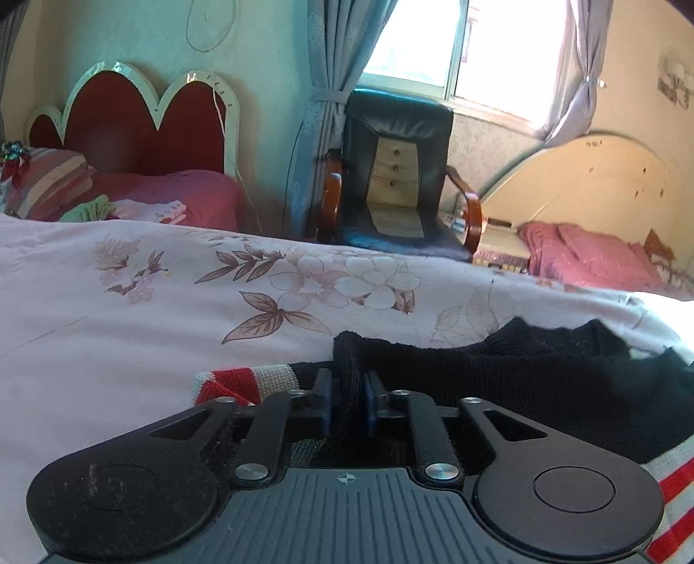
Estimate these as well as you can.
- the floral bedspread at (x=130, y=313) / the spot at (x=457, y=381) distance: 20 centimeters
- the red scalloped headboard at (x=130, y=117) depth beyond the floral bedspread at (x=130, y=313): 88 centimeters
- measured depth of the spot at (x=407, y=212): 126 centimeters
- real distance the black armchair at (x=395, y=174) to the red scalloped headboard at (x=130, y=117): 124 centimeters
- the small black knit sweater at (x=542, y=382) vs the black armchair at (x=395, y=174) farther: the black armchair
